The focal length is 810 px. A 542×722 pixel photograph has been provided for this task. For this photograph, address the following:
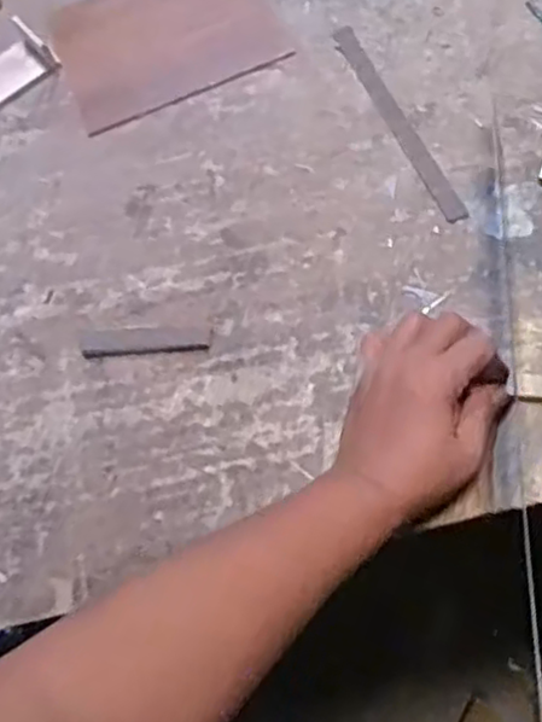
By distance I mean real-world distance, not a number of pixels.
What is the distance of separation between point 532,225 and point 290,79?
21.9 cm

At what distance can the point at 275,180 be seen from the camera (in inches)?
22.92

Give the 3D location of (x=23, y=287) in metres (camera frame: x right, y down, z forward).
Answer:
(-0.167, -0.054, 0.588)

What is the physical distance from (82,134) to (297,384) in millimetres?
253

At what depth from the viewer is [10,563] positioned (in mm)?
536

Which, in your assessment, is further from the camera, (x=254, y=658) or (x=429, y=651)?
(x=429, y=651)

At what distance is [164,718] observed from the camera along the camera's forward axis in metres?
0.354

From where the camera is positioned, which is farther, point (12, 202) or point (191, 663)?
point (12, 202)

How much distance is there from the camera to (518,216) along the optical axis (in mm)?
546

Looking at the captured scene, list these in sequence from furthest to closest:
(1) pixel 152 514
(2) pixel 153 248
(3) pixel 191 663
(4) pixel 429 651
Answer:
(4) pixel 429 651 > (2) pixel 153 248 > (1) pixel 152 514 > (3) pixel 191 663

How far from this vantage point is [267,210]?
1.892 ft

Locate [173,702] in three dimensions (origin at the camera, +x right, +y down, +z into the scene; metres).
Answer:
(-0.035, 0.128, 0.357)

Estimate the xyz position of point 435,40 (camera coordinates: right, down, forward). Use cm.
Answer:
(12.7, -25.1, 59.6)

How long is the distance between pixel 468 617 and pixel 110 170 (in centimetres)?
82.9

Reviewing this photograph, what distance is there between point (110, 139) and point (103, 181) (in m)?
0.036

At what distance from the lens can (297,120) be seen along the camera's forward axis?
59.3 cm

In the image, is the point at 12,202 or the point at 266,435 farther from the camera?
the point at 12,202

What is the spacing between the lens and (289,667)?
3.920 feet

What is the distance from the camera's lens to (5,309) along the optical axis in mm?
585

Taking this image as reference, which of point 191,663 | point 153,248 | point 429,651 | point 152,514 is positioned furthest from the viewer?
point 429,651

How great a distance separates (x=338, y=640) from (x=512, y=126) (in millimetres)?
836

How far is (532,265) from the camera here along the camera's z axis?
534 millimetres

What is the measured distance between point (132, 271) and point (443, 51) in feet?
0.943
